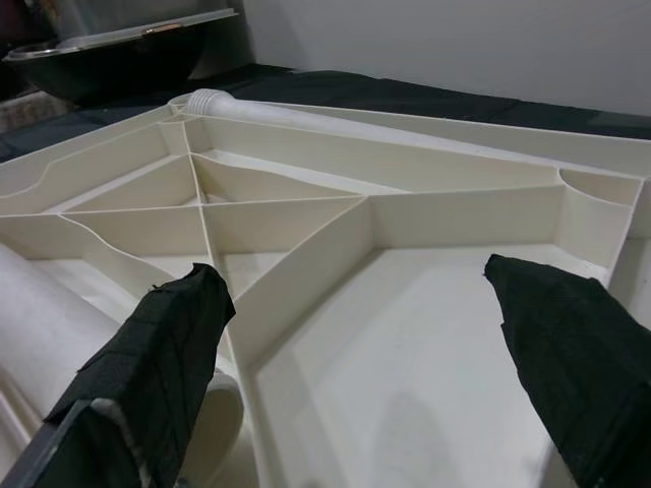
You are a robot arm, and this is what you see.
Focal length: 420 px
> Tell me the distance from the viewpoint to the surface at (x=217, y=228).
About 9.4 inches from the camera.
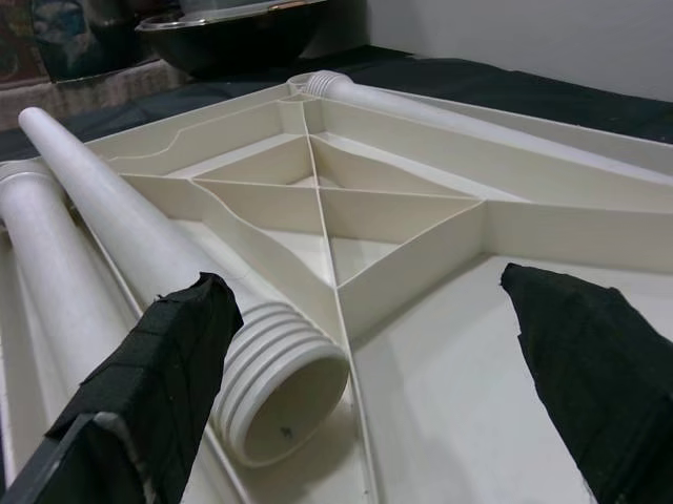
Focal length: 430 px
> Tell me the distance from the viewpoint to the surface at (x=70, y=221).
About 10.3 inches from the camera.
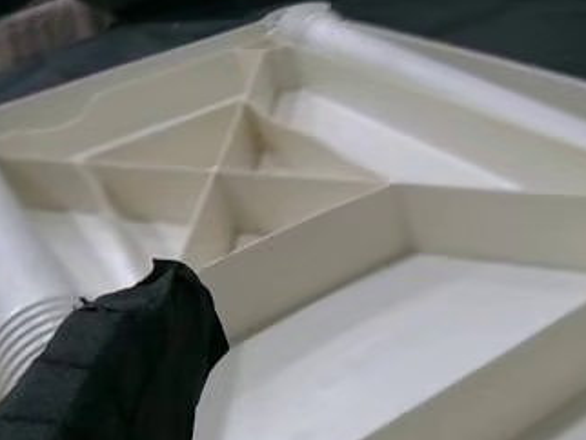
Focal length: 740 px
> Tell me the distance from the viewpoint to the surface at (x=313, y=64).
About 19.6 inches from the camera.
